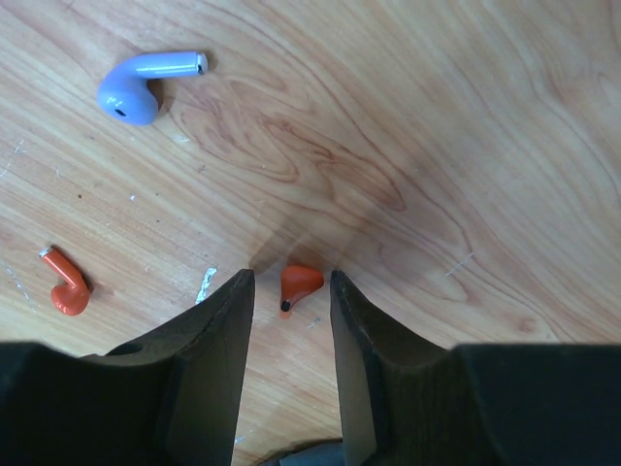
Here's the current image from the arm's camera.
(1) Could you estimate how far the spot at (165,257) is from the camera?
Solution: I'd estimate 153 millimetres.
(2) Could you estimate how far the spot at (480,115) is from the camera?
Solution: I'd estimate 107 millimetres.
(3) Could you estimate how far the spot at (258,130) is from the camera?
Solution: I'd estimate 116 millimetres.
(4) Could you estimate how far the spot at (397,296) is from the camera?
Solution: I'd estimate 154 millimetres.
